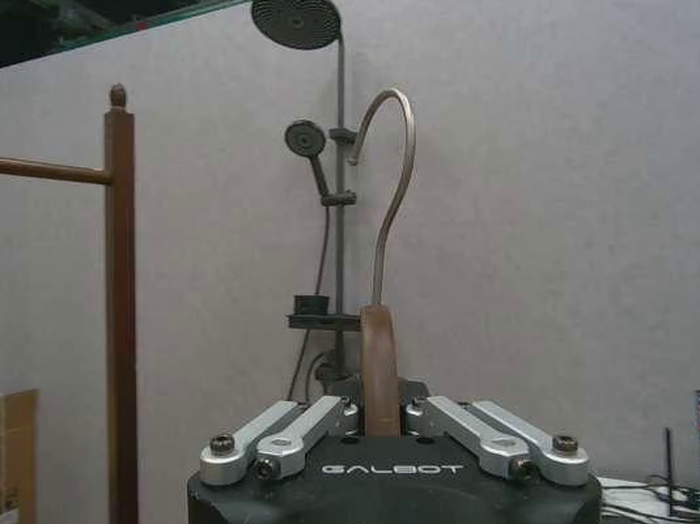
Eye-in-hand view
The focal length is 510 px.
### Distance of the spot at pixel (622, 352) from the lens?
50.4 inches, roughly.

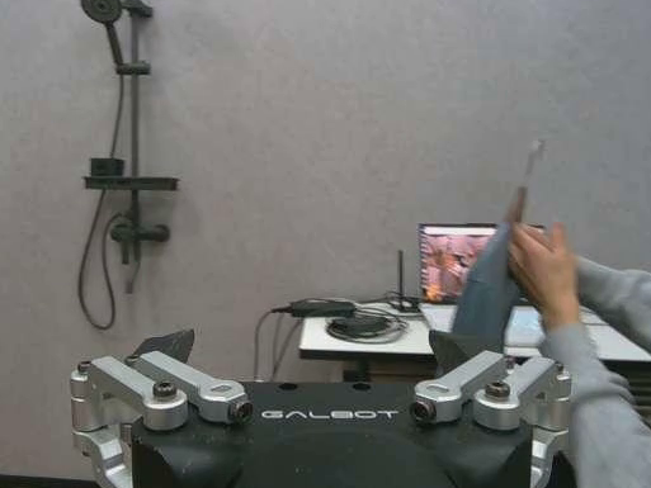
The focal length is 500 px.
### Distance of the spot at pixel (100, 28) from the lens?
61.9 inches, roughly.

